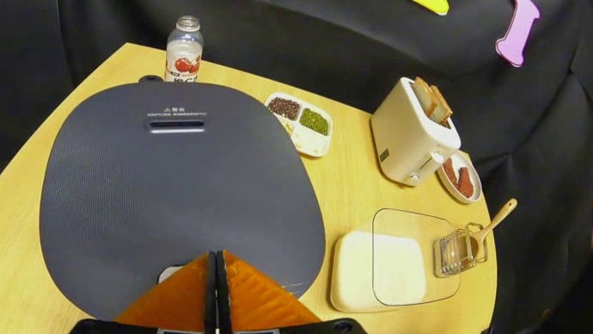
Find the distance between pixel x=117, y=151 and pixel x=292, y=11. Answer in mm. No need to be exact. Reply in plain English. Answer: Somewhere around 592 mm.
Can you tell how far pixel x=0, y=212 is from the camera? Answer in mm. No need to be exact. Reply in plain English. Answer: 207 mm.
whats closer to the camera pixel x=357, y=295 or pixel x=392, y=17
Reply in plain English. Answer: The closer one is pixel x=357, y=295.
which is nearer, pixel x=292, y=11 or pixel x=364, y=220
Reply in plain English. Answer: That's pixel x=364, y=220.
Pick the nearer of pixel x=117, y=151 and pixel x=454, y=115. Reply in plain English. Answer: Pretty sure it's pixel x=117, y=151.
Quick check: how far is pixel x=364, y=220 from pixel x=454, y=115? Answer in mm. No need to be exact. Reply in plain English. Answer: About 599 mm.
